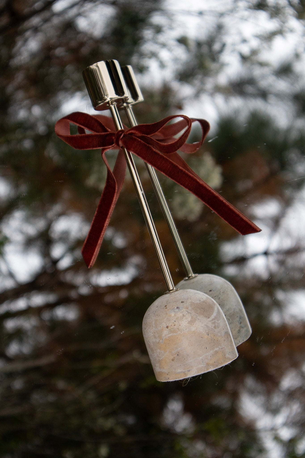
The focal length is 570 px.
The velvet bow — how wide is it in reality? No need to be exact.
6 inches
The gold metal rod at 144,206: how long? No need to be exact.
5 inches
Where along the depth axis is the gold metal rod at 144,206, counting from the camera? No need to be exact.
15 inches
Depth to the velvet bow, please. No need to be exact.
15 inches
